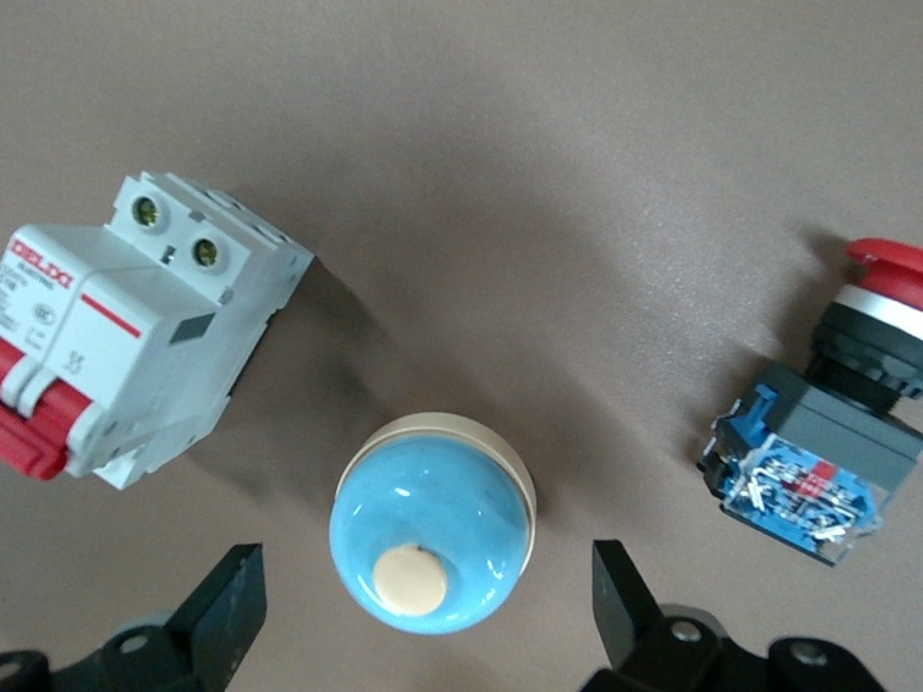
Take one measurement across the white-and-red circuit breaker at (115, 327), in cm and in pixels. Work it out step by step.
Physical span ≈ 7.9 cm
Opposite edges: (28, 475), (200, 185)
Span in pixels = √((200 - 28)² + (475 - 185)²) = 337 px
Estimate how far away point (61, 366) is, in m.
0.117
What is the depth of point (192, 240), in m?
0.131
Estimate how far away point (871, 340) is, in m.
0.132
